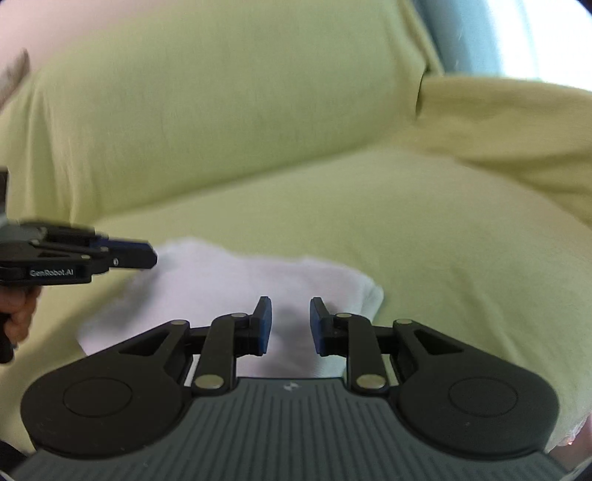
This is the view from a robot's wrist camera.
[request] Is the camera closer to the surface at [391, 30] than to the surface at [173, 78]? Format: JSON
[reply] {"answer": false}
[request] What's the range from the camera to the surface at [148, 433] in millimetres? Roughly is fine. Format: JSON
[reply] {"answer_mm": 41}
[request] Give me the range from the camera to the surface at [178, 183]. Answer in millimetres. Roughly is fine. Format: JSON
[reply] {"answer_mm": 511}
